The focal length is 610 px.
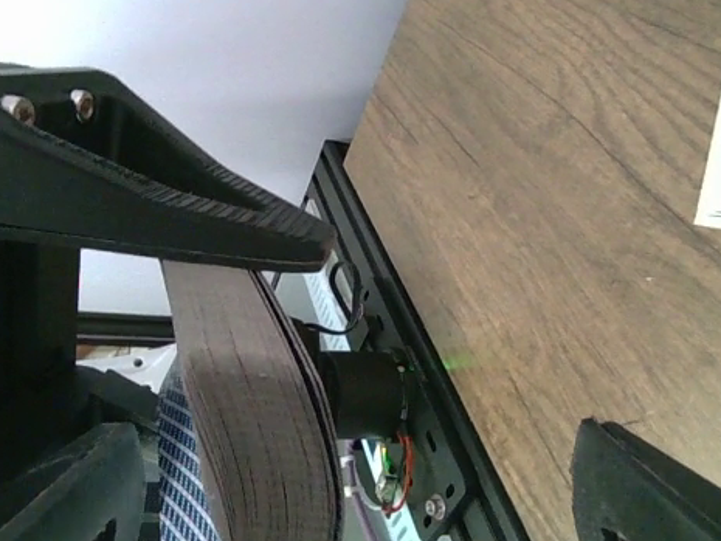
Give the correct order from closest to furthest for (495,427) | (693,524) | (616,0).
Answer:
1. (693,524)
2. (616,0)
3. (495,427)

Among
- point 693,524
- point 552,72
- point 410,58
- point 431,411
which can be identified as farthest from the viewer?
point 410,58

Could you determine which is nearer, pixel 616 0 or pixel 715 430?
pixel 715 430

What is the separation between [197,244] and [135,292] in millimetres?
636

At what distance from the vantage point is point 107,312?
2.188ft

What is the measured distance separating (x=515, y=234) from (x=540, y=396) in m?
0.095

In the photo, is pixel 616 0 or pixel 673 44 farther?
pixel 616 0

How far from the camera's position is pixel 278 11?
1.755 feet

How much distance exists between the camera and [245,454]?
0.264 ft

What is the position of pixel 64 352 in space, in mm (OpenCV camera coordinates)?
(-85, 23, 172)

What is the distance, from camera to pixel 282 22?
54.3 centimetres

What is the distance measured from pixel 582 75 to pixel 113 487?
316 millimetres

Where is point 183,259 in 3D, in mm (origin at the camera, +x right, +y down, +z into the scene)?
(-32, -2, 108)

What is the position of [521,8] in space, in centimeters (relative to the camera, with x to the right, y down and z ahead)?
(10.2, -16.5, 37.4)

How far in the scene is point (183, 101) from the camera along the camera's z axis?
56.9cm

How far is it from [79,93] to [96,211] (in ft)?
0.125

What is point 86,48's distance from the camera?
508 mm

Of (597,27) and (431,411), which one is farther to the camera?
(431,411)

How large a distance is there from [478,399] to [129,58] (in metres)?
0.414

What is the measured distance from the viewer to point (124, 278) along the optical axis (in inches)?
26.88

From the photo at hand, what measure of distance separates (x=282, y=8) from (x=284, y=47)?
37 mm

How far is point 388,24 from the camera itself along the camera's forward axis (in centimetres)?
57.4

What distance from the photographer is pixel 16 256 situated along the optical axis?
0.471 feet
